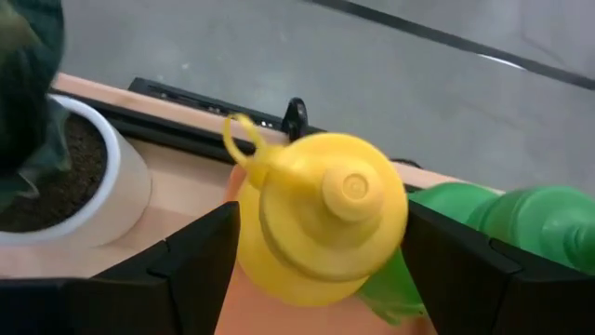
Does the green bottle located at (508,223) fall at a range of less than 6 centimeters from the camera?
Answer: no
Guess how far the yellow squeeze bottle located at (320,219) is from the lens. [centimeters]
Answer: 8.5 centimeters
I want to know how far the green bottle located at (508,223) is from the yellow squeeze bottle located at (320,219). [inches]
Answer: 2.8 inches
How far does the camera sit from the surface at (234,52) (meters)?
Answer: 1.281 meters
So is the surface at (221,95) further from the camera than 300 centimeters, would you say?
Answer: no
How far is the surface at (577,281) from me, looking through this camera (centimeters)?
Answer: 4.6 centimeters
